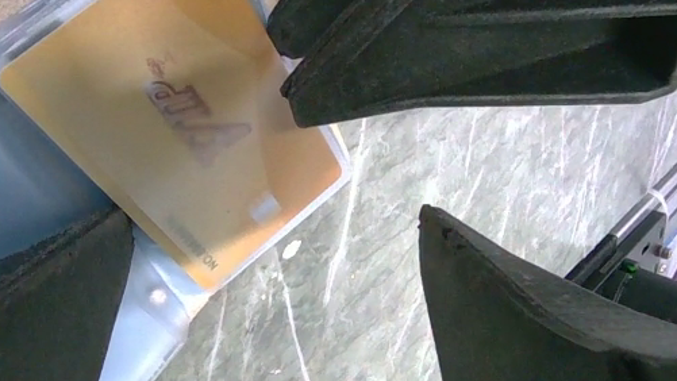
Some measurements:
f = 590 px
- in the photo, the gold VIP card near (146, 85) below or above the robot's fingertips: above
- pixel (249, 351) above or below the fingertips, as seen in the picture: below
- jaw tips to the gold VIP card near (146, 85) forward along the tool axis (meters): 0.014
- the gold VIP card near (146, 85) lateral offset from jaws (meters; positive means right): -0.028
